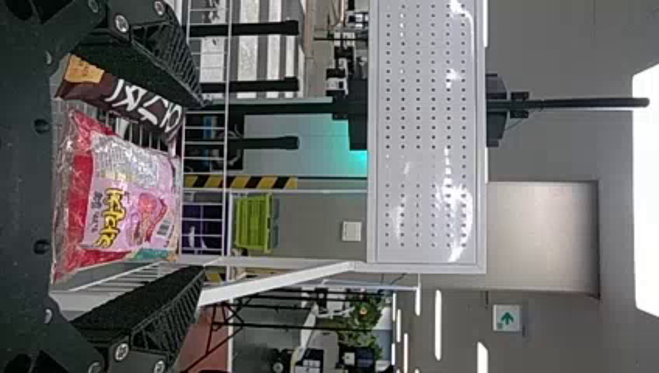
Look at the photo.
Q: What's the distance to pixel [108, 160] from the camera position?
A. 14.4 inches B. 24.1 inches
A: A
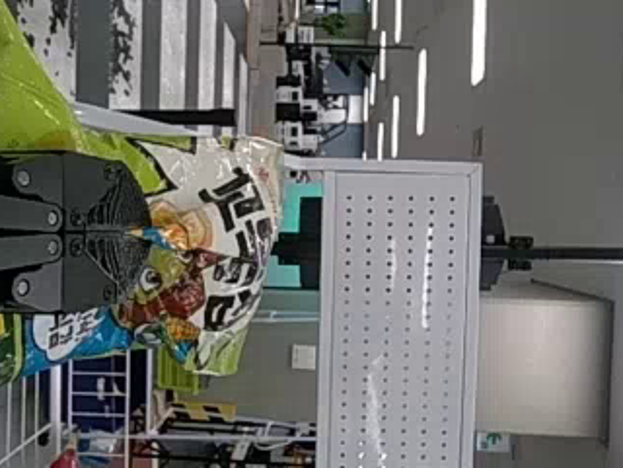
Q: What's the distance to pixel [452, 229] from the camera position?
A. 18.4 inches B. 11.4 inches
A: A
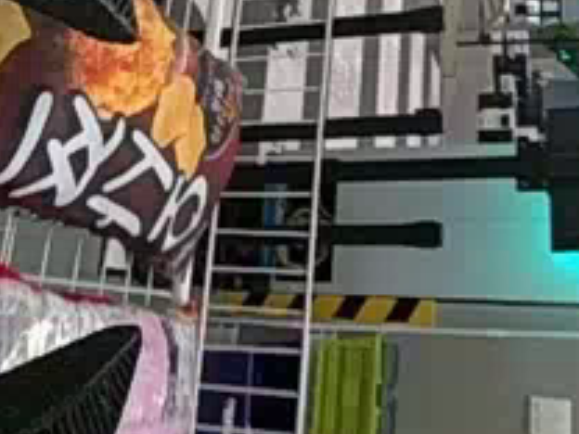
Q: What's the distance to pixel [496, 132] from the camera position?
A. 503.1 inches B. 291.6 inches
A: B
